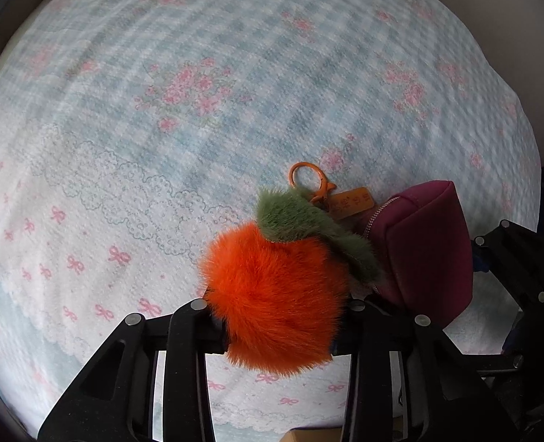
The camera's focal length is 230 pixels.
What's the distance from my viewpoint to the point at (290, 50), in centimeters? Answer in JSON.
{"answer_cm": 11.6}
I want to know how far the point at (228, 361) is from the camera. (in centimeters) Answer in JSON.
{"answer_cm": 12.6}
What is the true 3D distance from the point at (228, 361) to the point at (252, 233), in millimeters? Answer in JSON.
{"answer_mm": 101}
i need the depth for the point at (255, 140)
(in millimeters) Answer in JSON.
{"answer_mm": 118}
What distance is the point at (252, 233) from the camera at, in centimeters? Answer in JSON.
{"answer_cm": 8.4}
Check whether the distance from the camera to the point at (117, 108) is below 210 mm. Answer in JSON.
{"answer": true}
